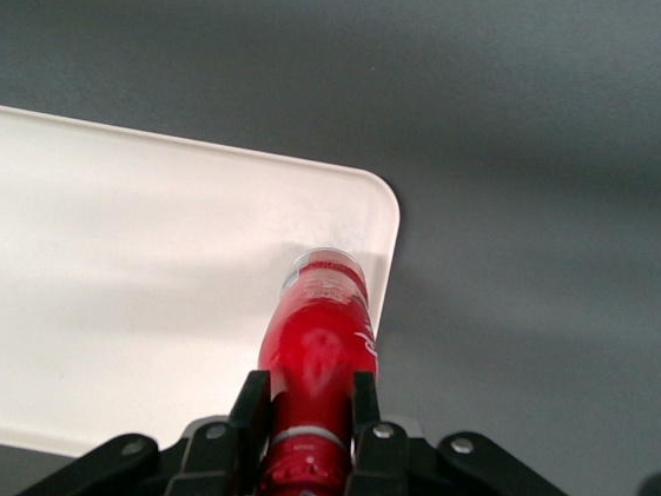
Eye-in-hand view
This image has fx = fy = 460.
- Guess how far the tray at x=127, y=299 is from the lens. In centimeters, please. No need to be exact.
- Looks like 36 cm.
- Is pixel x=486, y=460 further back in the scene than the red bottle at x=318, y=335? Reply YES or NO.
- NO
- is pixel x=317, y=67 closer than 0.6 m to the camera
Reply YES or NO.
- YES
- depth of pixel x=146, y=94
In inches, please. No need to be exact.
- I'd estimate 13 in.
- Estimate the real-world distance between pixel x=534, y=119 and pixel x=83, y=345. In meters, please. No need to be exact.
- I'd say 0.39 m.
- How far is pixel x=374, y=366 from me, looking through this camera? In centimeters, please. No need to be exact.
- Close to 18 cm.
